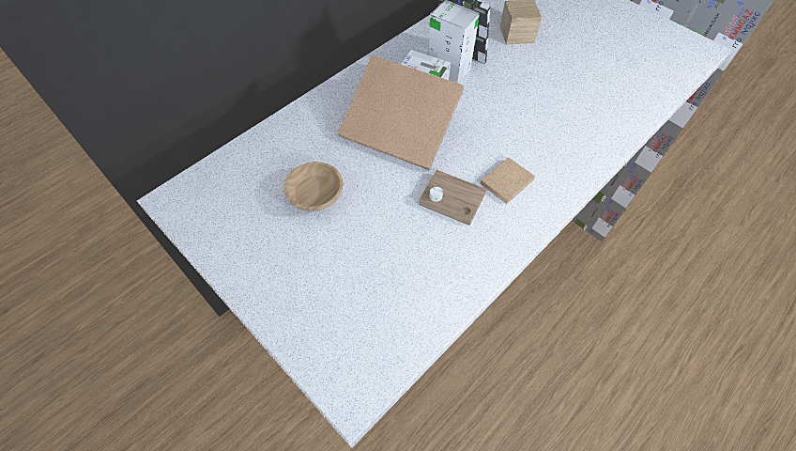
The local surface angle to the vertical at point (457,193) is 90°.
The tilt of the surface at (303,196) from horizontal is 0°.
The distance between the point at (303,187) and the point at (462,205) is 256 mm.
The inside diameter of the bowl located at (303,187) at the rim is 84 mm.
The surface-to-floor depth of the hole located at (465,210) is 5 mm.
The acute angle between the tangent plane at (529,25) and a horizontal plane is 90°.
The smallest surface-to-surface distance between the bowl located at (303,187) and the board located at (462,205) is 122 mm.
